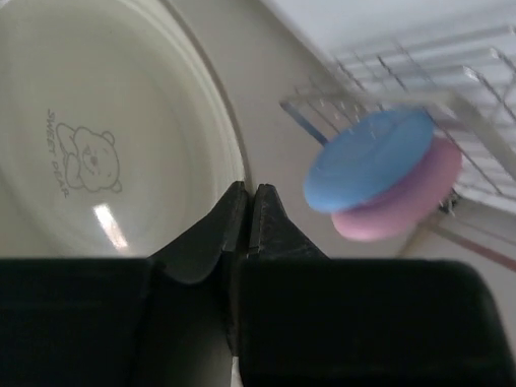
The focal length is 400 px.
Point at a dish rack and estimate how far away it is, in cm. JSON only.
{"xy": [505, 77], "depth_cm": 37.4}
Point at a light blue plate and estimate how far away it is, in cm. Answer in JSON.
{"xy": [376, 152], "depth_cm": 47.1}
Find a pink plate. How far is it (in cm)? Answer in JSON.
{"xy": [396, 209], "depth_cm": 46.6}
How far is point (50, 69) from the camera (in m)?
0.193
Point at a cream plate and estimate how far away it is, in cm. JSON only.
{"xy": [94, 140], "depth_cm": 19.7}
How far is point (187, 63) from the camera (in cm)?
15.4
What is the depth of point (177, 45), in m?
0.153
